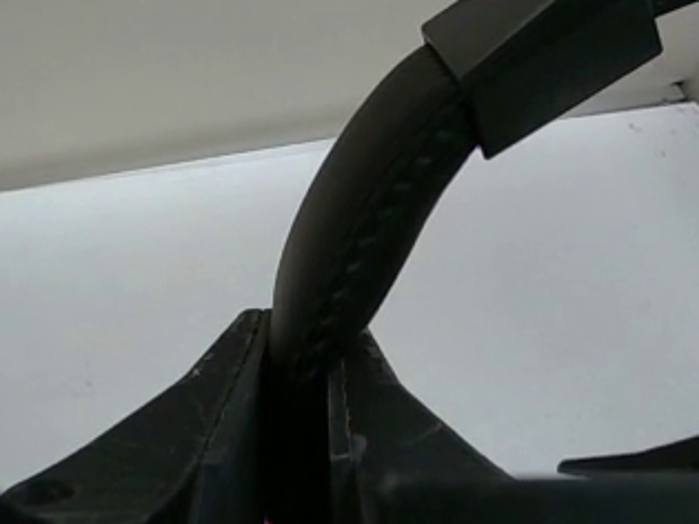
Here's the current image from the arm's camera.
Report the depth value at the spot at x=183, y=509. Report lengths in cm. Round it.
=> 7 cm
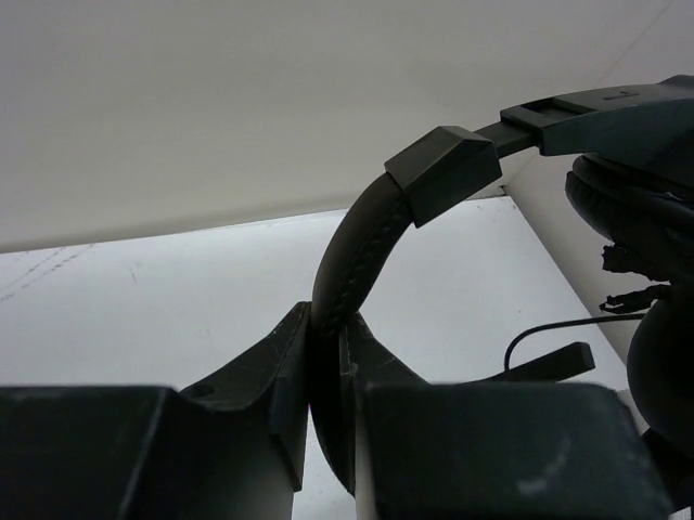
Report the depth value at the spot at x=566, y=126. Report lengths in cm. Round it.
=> 10 cm
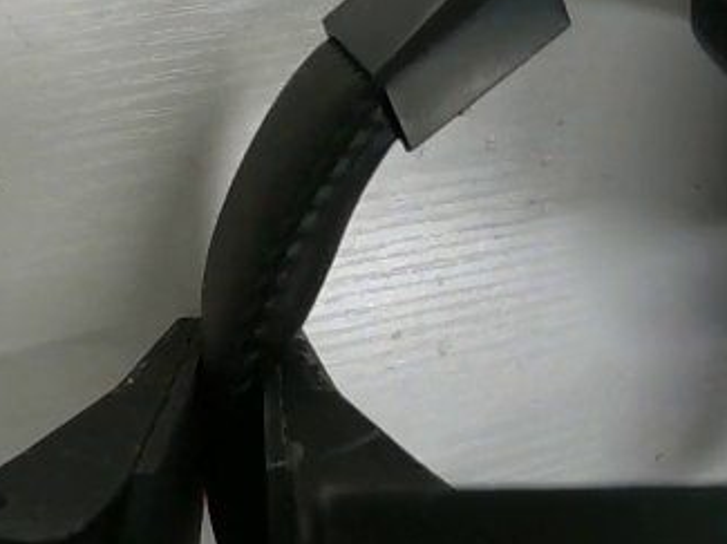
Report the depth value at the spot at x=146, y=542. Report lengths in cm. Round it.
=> 8 cm
